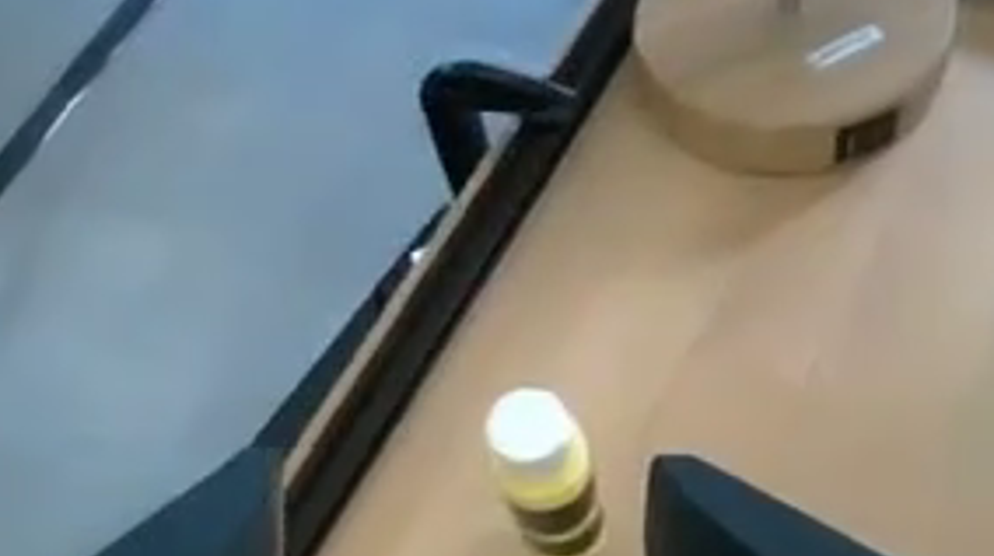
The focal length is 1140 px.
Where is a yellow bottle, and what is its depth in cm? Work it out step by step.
Position in the image: (537, 445)
Edges: (505, 494), (589, 460)
Apparent span = √((589 − 505)² + (494 − 460)²) = 91 px
Physical span ≈ 3.1 cm
Depth = focal length × physical span / apparent span = 1140 × 3.1 / 91 = 38.8 cm
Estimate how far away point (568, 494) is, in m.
0.39
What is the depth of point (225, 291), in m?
1.66
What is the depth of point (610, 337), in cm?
49.5
